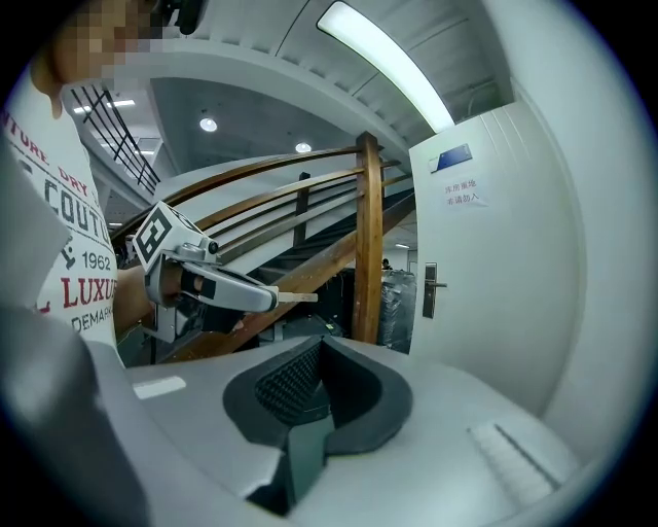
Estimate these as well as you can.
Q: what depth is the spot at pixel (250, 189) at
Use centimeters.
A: 207.7 cm
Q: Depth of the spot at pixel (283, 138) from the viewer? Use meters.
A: 1.973 m
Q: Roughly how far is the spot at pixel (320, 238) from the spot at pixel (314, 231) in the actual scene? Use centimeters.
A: 39.8 cm
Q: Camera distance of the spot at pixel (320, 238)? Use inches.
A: 88.8 in
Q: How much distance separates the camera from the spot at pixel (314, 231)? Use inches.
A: 102.0 in
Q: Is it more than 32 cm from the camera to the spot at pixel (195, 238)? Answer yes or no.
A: No
